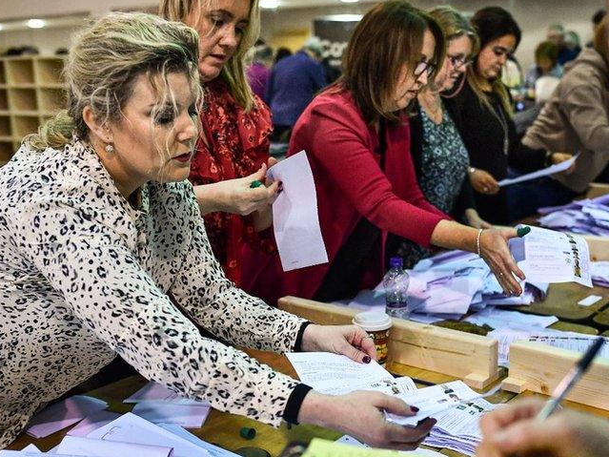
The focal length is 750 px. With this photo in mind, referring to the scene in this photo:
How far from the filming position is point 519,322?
2.02 meters

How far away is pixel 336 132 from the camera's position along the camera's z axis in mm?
2202

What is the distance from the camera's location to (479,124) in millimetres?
3284

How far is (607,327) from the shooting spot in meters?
2.02

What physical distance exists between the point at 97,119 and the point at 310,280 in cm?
106

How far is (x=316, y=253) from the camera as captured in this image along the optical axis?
6.56 ft

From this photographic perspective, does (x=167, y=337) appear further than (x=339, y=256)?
No

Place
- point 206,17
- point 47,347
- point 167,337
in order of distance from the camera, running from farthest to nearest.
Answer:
point 206,17 → point 47,347 → point 167,337

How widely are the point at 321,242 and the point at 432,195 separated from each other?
0.90 m

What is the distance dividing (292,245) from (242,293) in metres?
0.32

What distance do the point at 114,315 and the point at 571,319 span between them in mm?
1369

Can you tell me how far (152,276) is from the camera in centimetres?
162

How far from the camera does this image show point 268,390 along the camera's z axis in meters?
1.23

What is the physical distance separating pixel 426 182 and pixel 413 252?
0.90ft

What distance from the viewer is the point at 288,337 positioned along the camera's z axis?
1656mm

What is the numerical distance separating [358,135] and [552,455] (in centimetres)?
164

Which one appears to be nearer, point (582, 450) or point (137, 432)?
point (582, 450)

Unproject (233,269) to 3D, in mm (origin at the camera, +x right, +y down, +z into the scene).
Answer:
(-204, 119, 2201)

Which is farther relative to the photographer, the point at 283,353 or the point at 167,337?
the point at 283,353

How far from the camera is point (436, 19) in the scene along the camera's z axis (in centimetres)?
231

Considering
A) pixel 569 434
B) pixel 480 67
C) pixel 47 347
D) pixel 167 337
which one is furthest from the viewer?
pixel 480 67

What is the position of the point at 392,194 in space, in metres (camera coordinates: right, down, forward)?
(0.26, -0.10, 2.17)

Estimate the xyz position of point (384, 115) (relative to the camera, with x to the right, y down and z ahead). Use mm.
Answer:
(251, -352, 2319)
